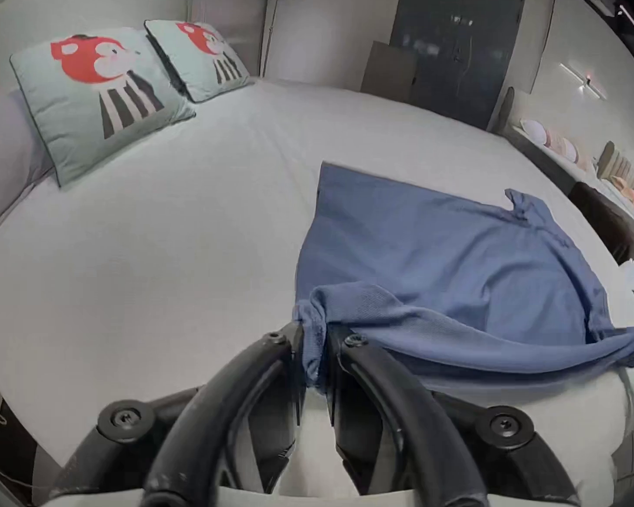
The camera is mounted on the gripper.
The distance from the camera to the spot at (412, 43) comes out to 72.2 inches.
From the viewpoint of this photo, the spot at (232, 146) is 17.9 inches away.
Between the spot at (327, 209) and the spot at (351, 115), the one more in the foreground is the spot at (327, 209).
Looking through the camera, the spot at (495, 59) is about 67.0 inches away.
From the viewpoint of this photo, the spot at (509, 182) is 23.0 inches away.
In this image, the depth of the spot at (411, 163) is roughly 20.4 inches.
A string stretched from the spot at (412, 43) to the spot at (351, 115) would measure 88.3 inches.
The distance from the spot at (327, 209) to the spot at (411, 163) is 11.8 inches.
